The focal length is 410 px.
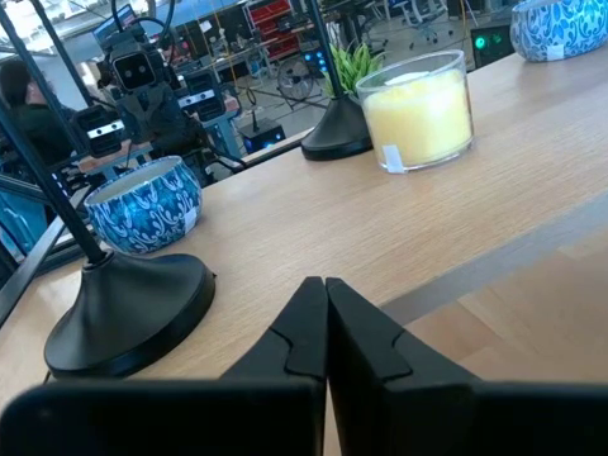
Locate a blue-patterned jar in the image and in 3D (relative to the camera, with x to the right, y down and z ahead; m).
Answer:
(145, 208), at (-0.079, -0.010, 0.201)

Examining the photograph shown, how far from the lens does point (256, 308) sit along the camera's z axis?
0.143 m

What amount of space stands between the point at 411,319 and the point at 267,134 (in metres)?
2.731

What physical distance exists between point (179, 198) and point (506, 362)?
22.2 cm

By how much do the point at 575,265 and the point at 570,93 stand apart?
0.501 feet

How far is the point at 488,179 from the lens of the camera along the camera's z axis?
0.169 m

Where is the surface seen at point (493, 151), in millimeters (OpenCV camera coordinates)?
(86, -35, 190)

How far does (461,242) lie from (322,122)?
0.517 ft

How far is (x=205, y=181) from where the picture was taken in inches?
28.46

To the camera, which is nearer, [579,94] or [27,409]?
[27,409]

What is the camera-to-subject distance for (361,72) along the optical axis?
0.666 metres

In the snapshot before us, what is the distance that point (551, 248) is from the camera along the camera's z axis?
0.136 metres

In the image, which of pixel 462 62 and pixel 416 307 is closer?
pixel 416 307

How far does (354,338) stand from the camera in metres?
0.073

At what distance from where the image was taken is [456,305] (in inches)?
12.61

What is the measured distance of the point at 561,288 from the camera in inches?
11.81

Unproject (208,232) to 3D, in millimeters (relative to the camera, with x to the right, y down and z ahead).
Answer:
(-51, 2, 218)

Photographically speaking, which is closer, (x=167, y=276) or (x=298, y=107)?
(x=167, y=276)
